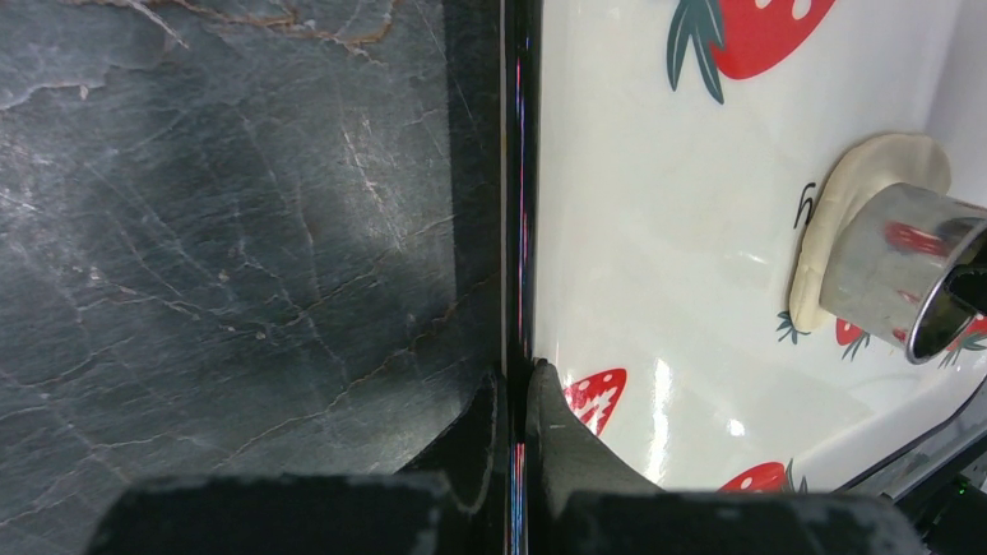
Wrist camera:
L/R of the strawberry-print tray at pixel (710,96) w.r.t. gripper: right
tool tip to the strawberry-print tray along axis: 5.9 centimeters
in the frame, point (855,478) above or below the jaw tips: below
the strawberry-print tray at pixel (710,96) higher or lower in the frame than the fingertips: higher
